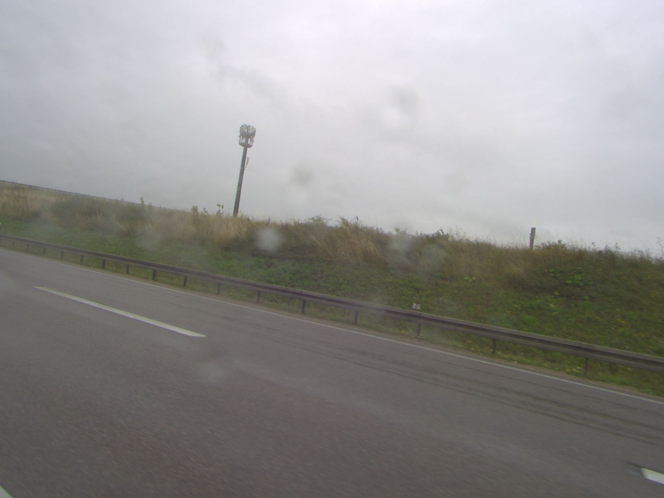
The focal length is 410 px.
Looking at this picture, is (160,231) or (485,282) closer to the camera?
(485,282)

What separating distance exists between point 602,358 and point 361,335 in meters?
5.32

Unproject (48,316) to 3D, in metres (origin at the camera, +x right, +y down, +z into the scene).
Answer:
(-4.83, 1.10, 6.84)

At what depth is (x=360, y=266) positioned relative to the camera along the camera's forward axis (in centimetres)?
1767

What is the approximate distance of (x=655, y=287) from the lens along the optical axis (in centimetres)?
1299

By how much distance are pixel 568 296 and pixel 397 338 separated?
272 inches

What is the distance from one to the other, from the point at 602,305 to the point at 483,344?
4.18m

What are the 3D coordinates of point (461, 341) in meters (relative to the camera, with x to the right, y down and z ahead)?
(3.84, 2.66, 12.18)

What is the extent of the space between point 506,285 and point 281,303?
8006 millimetres

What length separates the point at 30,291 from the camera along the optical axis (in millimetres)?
9034

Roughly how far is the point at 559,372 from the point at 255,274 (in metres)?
12.6

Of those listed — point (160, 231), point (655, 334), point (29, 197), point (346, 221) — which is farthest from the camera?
point (29, 197)

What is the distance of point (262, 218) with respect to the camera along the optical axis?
80.0 ft

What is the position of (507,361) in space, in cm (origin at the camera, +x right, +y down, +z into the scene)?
(395, 245, 925)

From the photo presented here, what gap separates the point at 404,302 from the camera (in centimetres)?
1468

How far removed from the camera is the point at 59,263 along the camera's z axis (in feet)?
57.9

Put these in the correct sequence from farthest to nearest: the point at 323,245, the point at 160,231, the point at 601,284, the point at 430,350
the point at 160,231 → the point at 323,245 → the point at 601,284 → the point at 430,350

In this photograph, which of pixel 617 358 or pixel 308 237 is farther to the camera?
pixel 308 237

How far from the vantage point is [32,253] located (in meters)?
21.7

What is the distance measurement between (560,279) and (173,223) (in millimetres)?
21426

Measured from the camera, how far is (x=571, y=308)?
13.0m

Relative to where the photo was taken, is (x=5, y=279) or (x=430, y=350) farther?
(x=5, y=279)

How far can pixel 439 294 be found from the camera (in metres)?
14.9
